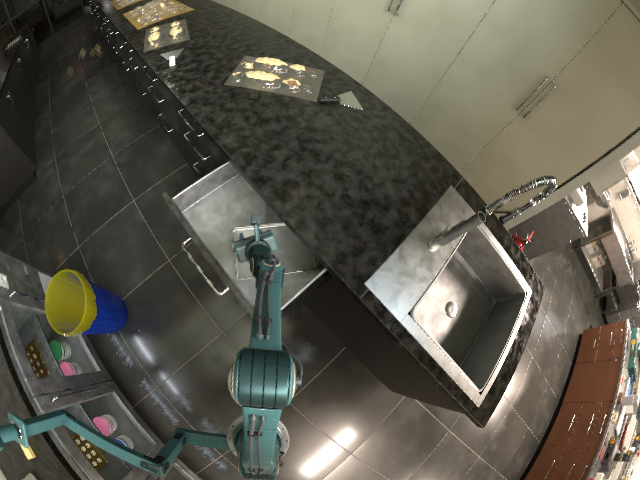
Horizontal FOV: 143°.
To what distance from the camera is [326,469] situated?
1231mm

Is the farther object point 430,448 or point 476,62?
point 430,448

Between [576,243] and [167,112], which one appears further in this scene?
[576,243]

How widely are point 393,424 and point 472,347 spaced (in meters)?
0.926

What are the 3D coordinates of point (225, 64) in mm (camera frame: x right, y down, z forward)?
(-480, -891, 1027)

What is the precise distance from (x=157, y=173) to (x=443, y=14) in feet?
7.899

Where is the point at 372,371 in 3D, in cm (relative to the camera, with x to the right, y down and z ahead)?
(32.3, 80.9, 141.2)

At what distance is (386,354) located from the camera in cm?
101.0

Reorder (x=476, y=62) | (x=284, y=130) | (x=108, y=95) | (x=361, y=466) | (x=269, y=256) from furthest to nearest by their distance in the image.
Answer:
(x=108, y=95) → (x=361, y=466) → (x=476, y=62) → (x=284, y=130) → (x=269, y=256)

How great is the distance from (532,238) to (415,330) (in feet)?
7.430

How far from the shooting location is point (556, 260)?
251.2 centimetres

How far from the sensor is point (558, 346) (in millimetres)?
2028

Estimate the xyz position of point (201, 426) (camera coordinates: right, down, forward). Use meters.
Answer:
(-0.741, 1.166, 1.183)

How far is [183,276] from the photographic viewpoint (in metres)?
1.503

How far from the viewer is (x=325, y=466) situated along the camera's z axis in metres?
1.239

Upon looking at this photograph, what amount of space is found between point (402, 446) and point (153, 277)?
2128mm

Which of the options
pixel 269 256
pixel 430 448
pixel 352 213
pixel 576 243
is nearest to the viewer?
pixel 269 256

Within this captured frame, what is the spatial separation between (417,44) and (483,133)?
2.690ft

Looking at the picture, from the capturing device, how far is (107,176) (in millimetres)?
1583

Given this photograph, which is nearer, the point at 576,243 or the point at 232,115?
the point at 232,115

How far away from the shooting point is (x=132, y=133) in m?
1.769

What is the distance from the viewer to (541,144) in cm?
118.8

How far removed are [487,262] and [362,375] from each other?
1069 millimetres
